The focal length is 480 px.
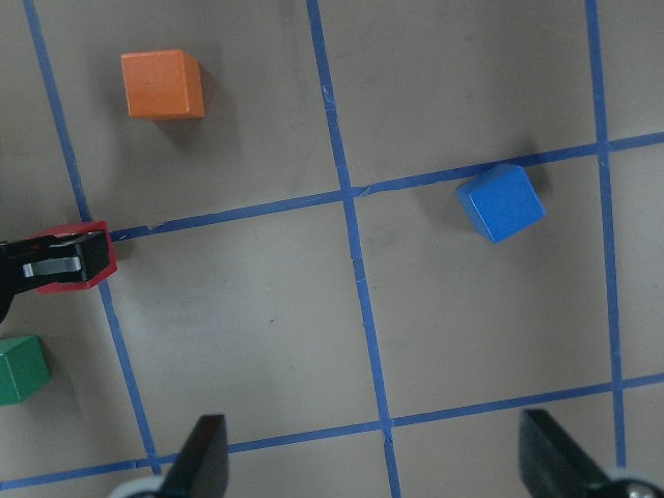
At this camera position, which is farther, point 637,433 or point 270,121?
point 637,433

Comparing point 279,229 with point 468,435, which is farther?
point 468,435

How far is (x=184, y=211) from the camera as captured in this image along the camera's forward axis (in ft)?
1.48

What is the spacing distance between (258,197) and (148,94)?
12.6 centimetres

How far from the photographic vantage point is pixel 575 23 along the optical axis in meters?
0.42

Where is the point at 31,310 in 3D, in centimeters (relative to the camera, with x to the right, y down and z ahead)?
(-29.6, 6.0, 47.1)

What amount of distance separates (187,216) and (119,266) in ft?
0.27

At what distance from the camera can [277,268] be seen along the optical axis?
0.46 metres

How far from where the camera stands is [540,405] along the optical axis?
489mm

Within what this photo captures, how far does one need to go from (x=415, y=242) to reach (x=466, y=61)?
0.545 feet

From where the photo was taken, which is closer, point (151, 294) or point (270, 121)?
point (270, 121)

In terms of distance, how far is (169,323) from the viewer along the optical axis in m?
0.47

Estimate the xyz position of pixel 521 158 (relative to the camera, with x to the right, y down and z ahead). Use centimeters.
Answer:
(17.1, -8.3, 44.0)

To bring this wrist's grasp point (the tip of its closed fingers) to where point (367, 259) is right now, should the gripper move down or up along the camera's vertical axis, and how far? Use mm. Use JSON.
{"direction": "up", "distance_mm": 47}

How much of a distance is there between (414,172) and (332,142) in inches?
3.15

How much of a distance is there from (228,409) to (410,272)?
9.07 inches

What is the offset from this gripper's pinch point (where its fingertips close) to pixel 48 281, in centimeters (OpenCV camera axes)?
(-20.8, -3.5, 17.1)

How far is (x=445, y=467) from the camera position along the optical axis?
503 millimetres

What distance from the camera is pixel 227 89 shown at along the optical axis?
42.9cm

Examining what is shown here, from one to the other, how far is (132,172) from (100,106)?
0.210 feet

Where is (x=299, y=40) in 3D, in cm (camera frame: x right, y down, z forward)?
(-3.0, -18.2, 42.1)

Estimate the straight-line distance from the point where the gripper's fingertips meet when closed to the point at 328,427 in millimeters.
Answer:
358

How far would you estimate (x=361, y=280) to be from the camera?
1.521ft

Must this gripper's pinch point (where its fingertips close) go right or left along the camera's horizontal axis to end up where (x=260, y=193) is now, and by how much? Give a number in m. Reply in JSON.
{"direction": "left", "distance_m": 0.080}

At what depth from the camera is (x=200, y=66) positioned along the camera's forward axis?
425mm
